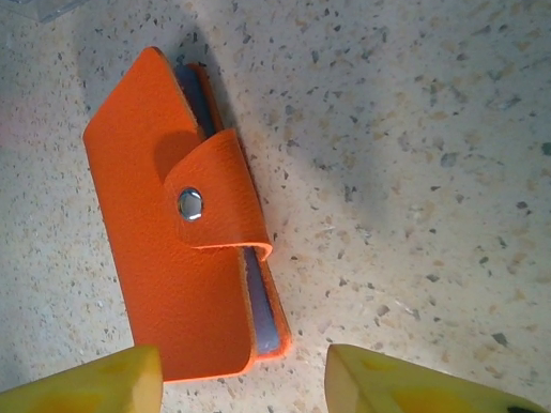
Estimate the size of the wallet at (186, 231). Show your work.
Real size ≈ 10.2 cm
Endpoints: (141, 52), (223, 376)
Size in the image = √((223 - 141)² + (376 - 52)²) = 334 px
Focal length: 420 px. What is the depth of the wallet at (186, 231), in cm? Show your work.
Distance = focal length × real size / size in the image = 420 × 10.2 / 334 = 12.8 cm
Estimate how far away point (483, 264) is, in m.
0.09
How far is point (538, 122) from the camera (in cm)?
8.0
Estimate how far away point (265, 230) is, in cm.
12.2
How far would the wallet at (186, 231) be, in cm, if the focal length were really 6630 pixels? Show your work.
Distance = focal length × real size / size in the image = 6630 × 10.2 / 334 = 202.5 cm
